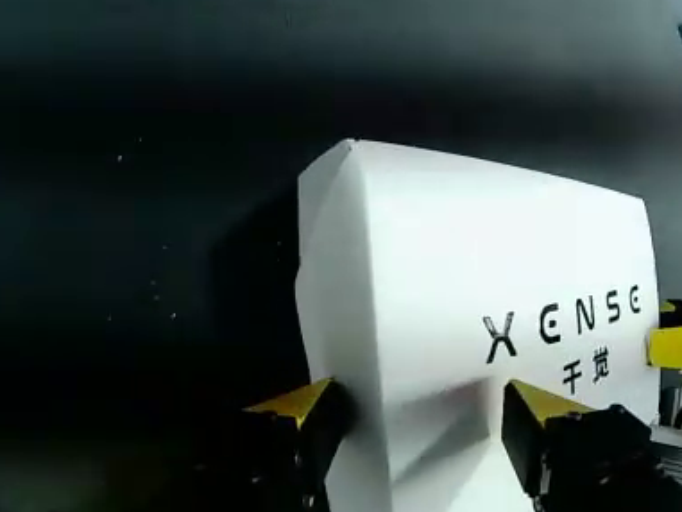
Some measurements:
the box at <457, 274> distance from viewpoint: 10.6 cm.
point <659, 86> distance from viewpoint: 29.5 cm.
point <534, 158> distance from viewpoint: 18.7 cm.
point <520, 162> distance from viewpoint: 18.2 cm.
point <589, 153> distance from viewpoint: 21.2 cm.
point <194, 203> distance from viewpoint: 12.3 cm.
